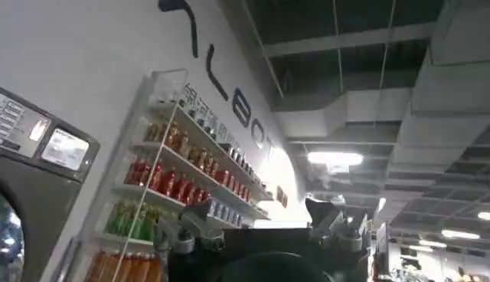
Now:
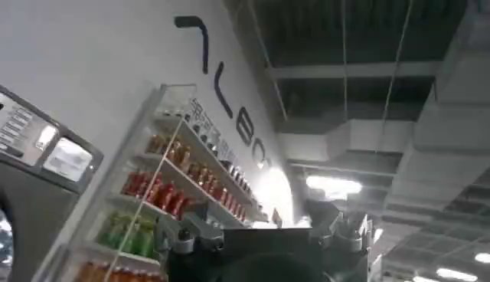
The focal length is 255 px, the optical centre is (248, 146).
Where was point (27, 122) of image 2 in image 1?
[19, 115]
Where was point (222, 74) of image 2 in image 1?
[213, 57]
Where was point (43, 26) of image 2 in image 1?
[23, 20]
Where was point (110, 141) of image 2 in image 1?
[107, 133]
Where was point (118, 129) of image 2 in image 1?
[114, 121]
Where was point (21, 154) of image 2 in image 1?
[18, 147]
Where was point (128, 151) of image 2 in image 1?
[126, 141]
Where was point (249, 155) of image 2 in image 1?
[249, 136]
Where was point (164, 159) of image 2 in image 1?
[162, 146]
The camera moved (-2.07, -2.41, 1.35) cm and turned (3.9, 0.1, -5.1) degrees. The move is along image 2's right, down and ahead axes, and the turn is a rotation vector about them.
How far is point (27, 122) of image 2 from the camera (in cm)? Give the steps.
Same point in image 1: (19, 115)
Lens distortion: small
With the camera's turn undone = (19, 115) rotated by (-3.9, -0.1, 5.1) degrees = (23, 112)
Parallax in y = 112 - 122 = -10 px
Pixels from centre = 112 - 146 = -34 px
Depth = (focal length × move down - pixels from centre × move ahead) / parallax = (255 × (-2.41) - (-34) × 1.35) / (-10) = (-614.55 - (-45.9)) / (-10) = -568.65 / (-10) = 56.9 cm
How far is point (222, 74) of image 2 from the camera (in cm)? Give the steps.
Same point in image 1: (213, 57)
Lens distortion: small
With the camera's turn undone = (213, 57) rotated by (-3.9, -0.1, 5.1) degrees = (220, 73)
Parallax in x = 220 - 222 = -2 px, too small to triangulate
Estimated depth ≈ 306.3 cm
